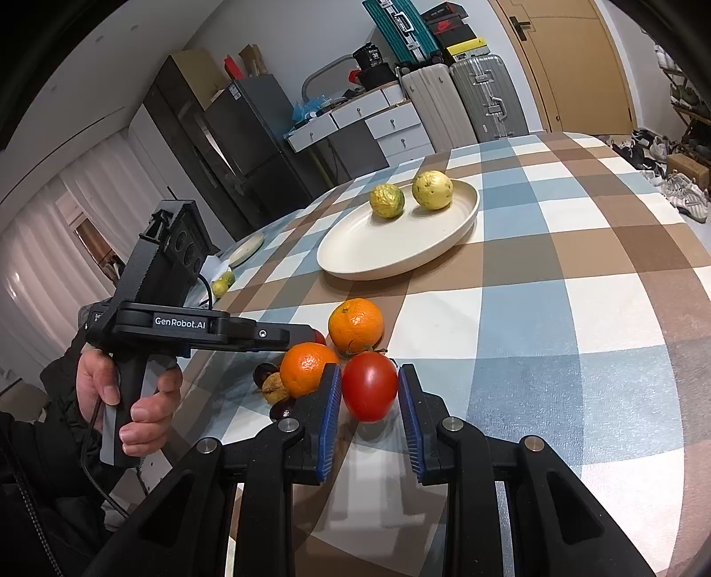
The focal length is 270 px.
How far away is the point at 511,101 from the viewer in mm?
1098

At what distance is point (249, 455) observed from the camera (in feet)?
0.23

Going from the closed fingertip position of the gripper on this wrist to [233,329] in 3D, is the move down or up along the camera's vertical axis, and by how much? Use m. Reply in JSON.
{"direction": "up", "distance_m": 0.023}

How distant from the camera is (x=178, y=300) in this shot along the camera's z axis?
18.4cm

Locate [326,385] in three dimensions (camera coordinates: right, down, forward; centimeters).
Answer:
(-1.6, 3.1, 10.5)

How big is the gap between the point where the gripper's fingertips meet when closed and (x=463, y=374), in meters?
0.06

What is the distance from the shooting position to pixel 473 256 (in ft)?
0.75

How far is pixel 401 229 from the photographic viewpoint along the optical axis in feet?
1.05

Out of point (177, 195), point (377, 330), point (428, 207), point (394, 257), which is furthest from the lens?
point (177, 195)

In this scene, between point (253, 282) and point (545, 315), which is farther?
point (253, 282)

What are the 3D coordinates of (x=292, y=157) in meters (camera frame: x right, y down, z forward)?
(-0.610, -1.213, 1.907)

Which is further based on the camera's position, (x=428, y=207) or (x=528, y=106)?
(x=528, y=106)

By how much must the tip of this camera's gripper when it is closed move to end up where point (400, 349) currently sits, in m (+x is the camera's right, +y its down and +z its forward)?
(0.022, -0.006, 0.062)

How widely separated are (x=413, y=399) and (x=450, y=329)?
10.0cm

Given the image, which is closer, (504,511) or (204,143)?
(504,511)

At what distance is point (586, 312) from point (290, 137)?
7.119 ft

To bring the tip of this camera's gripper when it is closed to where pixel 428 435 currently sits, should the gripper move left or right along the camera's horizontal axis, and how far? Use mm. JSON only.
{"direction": "right", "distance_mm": 18}

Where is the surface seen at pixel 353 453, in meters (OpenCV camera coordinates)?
(-0.009, 0.088, 0.147)

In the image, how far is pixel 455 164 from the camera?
0.43m

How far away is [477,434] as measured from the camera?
7.3 cm

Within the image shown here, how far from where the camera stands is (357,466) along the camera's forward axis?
140mm

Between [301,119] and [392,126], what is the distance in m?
0.76

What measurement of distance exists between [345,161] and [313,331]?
8.013 ft

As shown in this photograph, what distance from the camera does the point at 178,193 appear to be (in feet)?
8.33

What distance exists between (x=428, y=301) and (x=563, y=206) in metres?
0.19

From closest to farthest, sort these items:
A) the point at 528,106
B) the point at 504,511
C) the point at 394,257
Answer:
the point at 504,511 < the point at 394,257 < the point at 528,106

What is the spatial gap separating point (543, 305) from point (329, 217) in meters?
0.44
